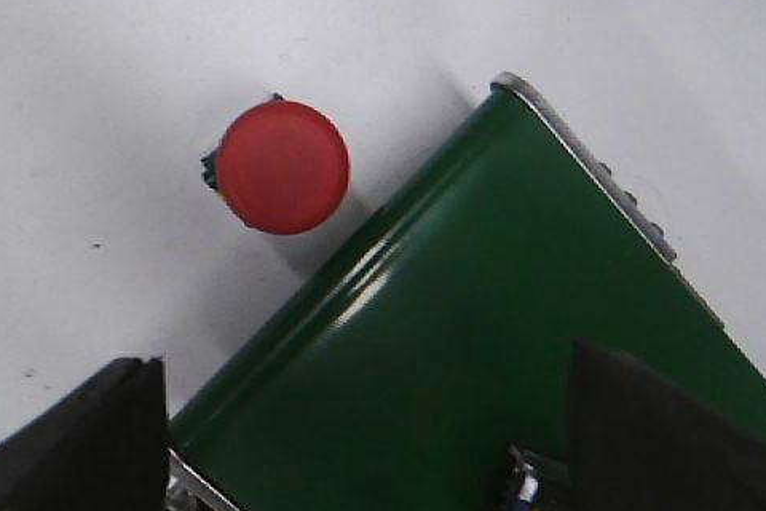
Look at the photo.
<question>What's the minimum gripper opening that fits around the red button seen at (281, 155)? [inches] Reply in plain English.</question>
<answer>I'd say 1.5 inches.</answer>
